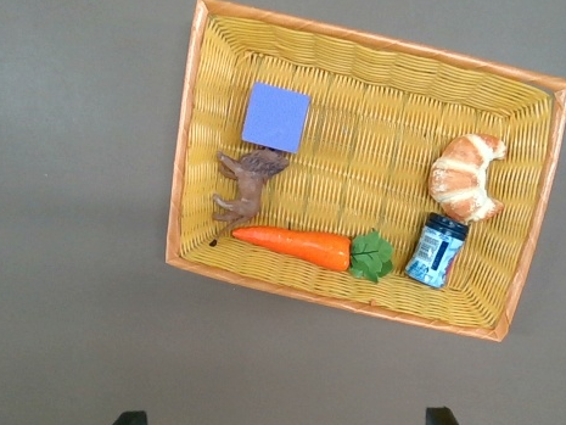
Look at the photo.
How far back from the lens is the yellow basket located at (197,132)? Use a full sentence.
The distance between the lens and the yellow basket located at (197,132) is 522 millimeters.

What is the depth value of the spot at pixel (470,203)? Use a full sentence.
From the lens, the spot at pixel (470,203) is about 501 millimeters away.

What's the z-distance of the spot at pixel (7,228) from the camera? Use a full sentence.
The spot at pixel (7,228) has a depth from the camera of 613 millimeters.

